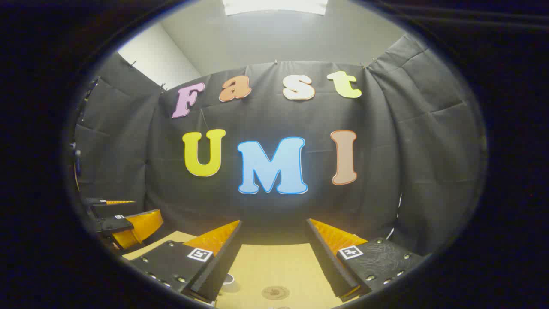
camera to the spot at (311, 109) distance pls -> ~66.0 cm.
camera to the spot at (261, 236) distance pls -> ~61.8 cm.
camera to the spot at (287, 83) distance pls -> ~67.4 cm.
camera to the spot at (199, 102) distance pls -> ~70.0 cm.
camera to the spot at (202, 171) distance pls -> ~66.6 cm.
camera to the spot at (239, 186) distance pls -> ~64.8 cm.
